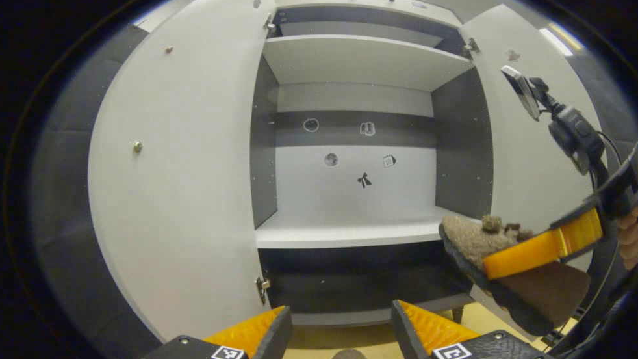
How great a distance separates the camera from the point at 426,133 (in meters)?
0.55

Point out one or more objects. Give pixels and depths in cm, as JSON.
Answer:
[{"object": "higher shelf", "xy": [362, 58], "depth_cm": 43.4}]

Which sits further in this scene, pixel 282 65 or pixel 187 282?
pixel 282 65

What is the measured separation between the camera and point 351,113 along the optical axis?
0.55m

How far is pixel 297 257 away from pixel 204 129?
466 mm

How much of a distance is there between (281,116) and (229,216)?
1.307 feet

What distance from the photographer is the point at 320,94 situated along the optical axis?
1.834 feet

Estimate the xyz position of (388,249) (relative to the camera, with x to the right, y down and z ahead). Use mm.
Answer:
(198, 225, 539)

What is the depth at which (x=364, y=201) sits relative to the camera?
55.7 cm

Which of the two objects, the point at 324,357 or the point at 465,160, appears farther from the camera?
the point at 465,160

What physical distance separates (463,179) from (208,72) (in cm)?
57.0

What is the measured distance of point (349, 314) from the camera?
1.106ft

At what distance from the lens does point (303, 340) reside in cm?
34.9

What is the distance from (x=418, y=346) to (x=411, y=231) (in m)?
0.29

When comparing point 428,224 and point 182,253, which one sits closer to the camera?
point 182,253

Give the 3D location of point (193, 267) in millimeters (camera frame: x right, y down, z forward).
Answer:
(-122, 89, 155)

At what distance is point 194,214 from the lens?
17.5 centimetres

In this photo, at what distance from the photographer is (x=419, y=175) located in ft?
1.82
